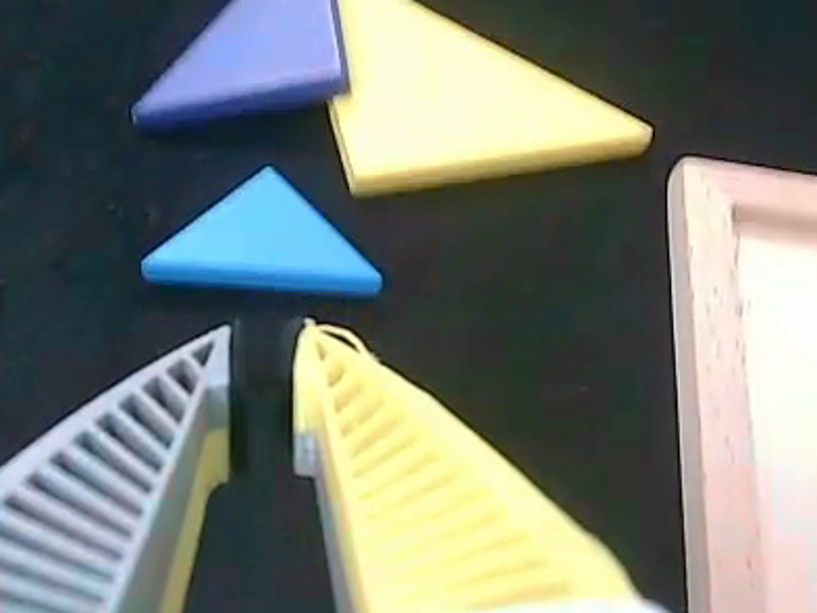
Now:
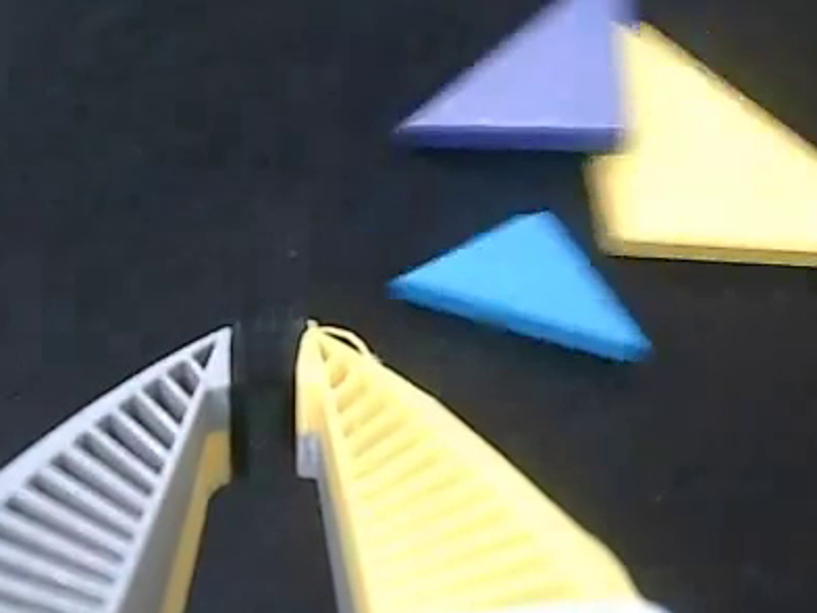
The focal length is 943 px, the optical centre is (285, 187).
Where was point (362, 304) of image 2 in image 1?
[120, 291]
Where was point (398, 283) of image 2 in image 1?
[149, 265]
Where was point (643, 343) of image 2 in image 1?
[382, 278]
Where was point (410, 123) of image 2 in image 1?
[147, 101]
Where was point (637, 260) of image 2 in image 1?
[373, 198]
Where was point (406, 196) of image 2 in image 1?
[149, 177]
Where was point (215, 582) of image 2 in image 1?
hidden
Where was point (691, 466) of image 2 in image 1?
[450, 376]
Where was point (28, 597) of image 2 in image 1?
on the gripper
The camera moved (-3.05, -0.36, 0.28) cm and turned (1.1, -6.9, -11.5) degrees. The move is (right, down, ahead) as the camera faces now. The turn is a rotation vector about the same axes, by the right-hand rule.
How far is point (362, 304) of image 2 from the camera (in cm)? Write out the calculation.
Same point in image 1: (120, 291)
Lens distortion: small
Corrected for the turn = (120, 291) rotated by (-1.1, 6.9, 11.5) degrees = (215, 284)
Shift in x = 215 − 362 = -147 px
Pixels from centre = 215 − 285 = -70 px
Depth = (focal length × move right − pixels from centre × move ahead) ÷ shift = (943 × (-3.05) − (-70) × 0.28) ÷ (-147) = (-2876.15 − (-19.6)) ÷ (-147) = -2856.55 ÷ (-147) = 19.4 cm
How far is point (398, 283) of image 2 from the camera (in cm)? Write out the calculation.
Same point in image 1: (149, 265)
Lens distortion: small
Corrected for the turn = (149, 265) rotated by (-1.1, 6.9, 11.5) degrees = (248, 265)
Shift in x = 248 − 398 = -150 px
Pixels from centre = 248 − 285 = -37 px
Depth = (focal length × move right − pixels from centre × move ahead) ÷ shift = (943 × (-3.05) − (-37) × 0.28) ÷ (-150) = (-2876.15 − (-10.36)) ÷ (-150) = -2865.79 ÷ (-150) = 19.1 cm
